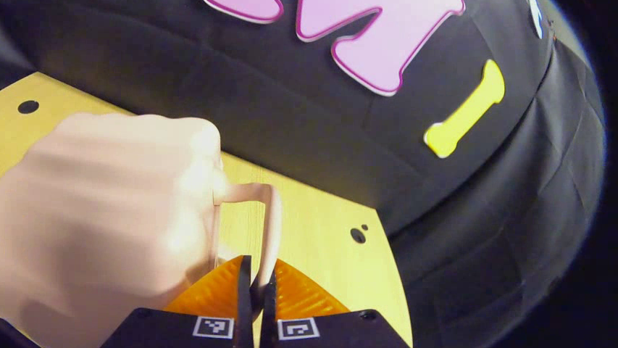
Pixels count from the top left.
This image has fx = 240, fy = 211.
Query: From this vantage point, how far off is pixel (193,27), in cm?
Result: ~24.9cm
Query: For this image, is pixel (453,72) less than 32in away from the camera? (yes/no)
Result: Yes
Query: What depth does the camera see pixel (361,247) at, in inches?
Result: ~22.9in
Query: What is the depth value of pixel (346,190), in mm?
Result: ~626mm
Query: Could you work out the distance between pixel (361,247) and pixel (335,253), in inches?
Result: ~4.1in
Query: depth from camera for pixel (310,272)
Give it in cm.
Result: ~43.7cm
